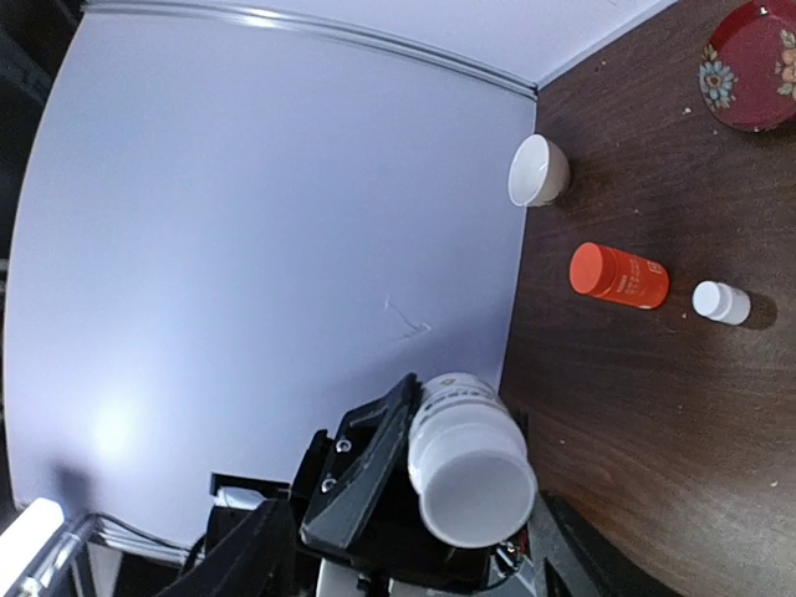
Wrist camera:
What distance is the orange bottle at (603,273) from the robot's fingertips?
13.5 in
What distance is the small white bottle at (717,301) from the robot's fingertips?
12.7 in
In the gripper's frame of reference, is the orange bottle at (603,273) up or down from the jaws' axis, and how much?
down 1.6 in
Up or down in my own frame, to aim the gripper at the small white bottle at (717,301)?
down
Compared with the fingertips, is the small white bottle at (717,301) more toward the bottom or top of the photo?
top
